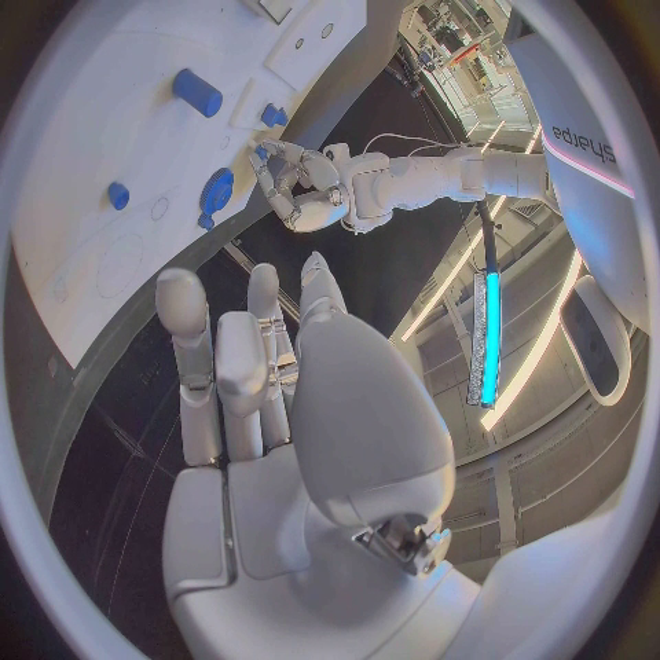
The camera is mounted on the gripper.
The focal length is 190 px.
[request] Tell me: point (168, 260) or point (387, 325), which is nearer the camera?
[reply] point (168, 260)
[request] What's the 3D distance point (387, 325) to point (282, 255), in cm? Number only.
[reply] 80
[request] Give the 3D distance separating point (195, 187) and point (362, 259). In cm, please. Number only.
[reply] 97
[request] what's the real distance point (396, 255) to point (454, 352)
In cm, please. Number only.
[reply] 200
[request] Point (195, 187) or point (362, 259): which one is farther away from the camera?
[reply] point (362, 259)
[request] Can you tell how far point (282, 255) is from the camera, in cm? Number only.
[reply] 105
